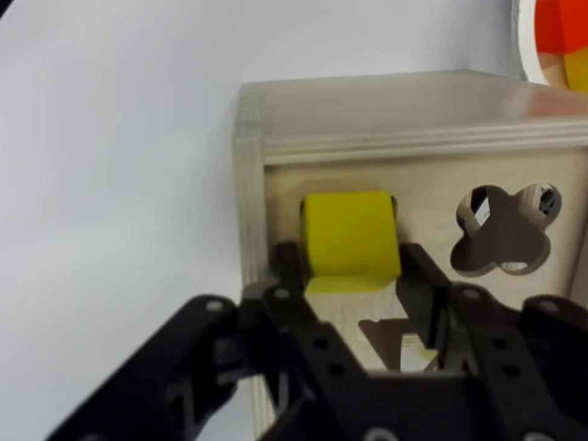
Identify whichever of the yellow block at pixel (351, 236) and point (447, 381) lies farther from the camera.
yellow block at pixel (351, 236)

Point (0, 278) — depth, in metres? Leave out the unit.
0.306

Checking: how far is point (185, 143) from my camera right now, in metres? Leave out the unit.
0.279

